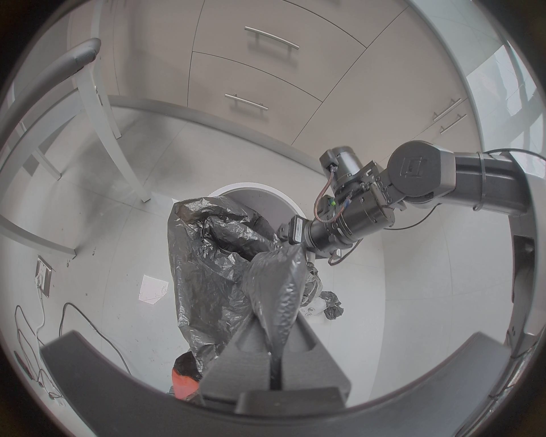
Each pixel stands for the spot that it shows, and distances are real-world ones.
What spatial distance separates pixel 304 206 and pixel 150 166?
2.067 feet

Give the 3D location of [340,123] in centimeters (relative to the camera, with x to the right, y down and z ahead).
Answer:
(24.7, -34.8, 45.3)

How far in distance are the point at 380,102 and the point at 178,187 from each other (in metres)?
0.73

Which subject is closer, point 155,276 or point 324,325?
point 155,276

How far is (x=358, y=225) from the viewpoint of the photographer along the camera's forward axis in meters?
0.18

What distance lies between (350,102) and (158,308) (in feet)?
2.81

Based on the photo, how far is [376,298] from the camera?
652mm

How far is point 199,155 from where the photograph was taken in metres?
0.51

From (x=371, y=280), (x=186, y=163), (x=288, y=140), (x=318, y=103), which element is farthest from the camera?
(x=371, y=280)

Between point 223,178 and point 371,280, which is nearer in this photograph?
point 223,178

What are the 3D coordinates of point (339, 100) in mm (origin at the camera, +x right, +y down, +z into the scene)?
(214, -386, 373)

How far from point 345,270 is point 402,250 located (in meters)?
0.43

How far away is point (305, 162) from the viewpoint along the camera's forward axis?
689 millimetres

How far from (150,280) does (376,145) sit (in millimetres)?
922

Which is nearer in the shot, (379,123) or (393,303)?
(379,123)

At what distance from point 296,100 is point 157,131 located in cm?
56.7

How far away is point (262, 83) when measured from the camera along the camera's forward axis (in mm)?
363

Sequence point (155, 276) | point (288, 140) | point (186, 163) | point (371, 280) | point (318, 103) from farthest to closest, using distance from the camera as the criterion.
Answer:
1. point (371, 280)
2. point (288, 140)
3. point (186, 163)
4. point (318, 103)
5. point (155, 276)

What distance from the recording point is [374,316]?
0.61 metres

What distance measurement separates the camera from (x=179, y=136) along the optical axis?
1.631 feet

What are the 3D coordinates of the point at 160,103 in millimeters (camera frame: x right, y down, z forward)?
(-480, -490, 422)

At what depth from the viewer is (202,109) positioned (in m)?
0.46

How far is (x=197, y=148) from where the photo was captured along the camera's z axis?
51.3 cm
